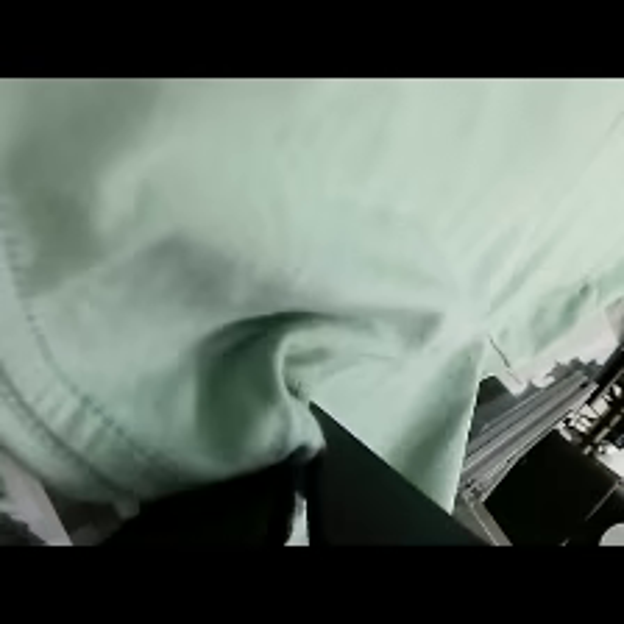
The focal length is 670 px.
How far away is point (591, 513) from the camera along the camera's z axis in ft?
1.890

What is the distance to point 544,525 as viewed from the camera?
1.938ft

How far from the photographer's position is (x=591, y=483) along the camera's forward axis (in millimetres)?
587

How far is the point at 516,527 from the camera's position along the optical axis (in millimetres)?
605

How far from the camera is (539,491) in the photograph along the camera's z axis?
0.602 metres
